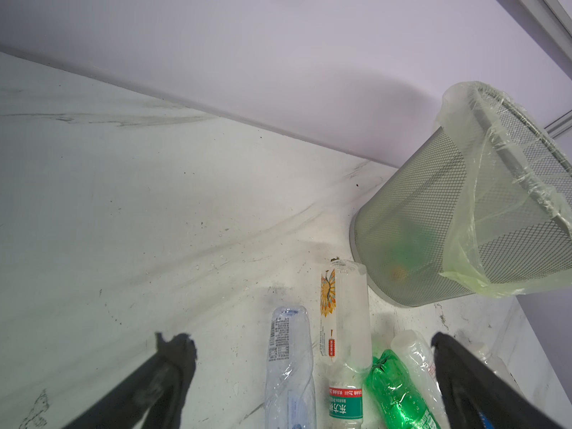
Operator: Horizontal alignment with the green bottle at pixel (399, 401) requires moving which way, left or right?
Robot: right
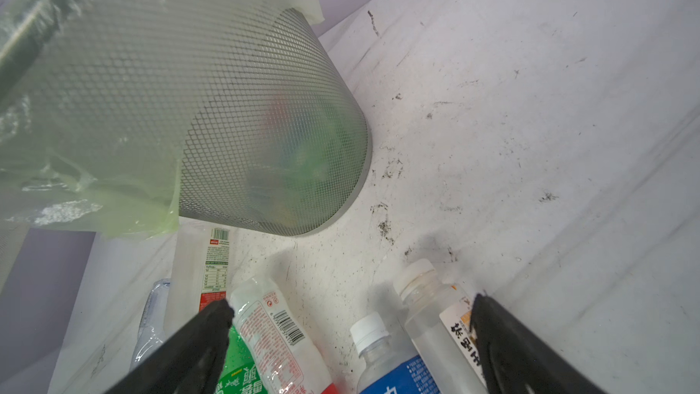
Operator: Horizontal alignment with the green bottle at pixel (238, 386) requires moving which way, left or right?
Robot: left
